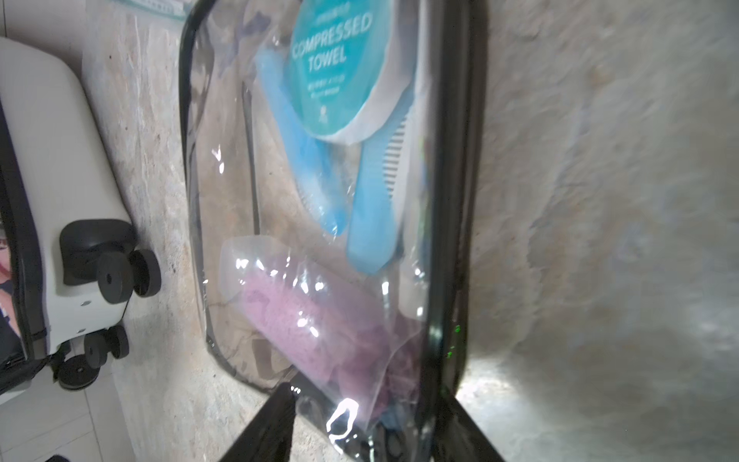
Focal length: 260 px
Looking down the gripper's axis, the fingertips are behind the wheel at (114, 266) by 19.1 cm.
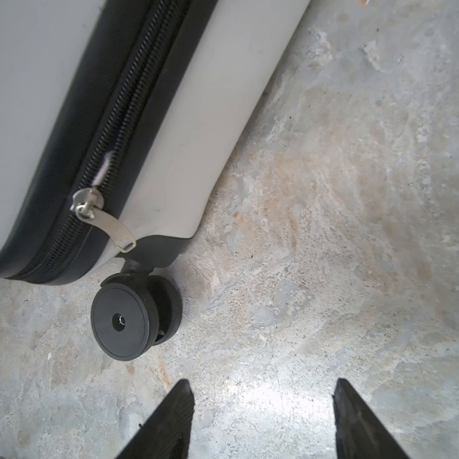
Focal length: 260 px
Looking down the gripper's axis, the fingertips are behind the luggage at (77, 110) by 6.5 cm.
